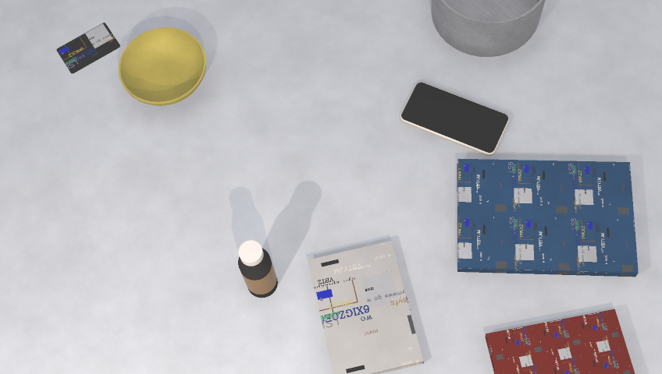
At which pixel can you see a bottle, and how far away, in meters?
(257, 269), 1.282 meters

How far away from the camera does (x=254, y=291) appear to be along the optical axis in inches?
53.02

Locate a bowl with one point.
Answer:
[162, 66]

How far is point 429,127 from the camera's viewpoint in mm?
1452

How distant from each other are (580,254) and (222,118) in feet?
1.795

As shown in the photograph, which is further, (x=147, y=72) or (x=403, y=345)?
(x=147, y=72)

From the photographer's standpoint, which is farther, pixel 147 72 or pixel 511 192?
pixel 147 72

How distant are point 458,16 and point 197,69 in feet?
1.298

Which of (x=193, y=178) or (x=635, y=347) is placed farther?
(x=193, y=178)

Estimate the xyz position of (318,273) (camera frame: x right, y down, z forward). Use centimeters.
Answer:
(-1.7, 11.7, 136.6)

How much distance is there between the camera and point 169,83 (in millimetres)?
1512

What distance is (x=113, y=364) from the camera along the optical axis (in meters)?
1.346

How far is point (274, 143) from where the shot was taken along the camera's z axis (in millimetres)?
1465

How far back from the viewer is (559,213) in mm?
1378

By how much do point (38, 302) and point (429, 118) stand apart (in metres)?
0.607

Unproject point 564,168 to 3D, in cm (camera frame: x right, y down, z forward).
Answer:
(32.6, -2.6, 140.5)

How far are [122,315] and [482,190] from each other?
1.720ft

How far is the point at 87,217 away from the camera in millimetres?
1435

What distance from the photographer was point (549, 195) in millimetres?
1389
